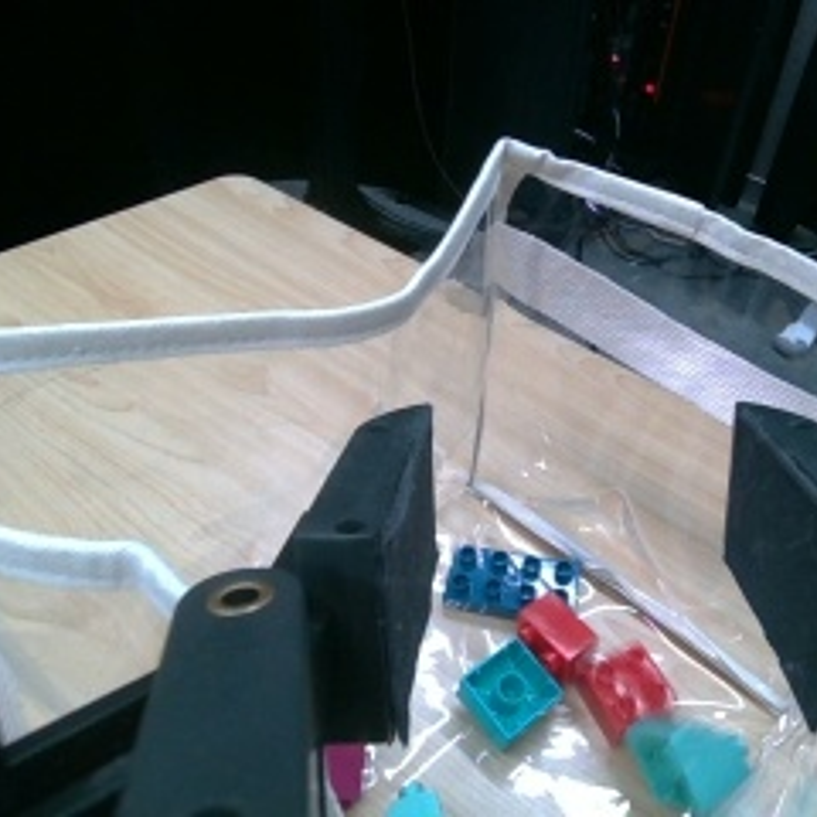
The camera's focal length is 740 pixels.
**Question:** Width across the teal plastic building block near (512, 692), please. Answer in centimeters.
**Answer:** Best guess: 3.4 cm.

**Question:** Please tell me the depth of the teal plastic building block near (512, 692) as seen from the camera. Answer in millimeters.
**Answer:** 315 mm from the camera.

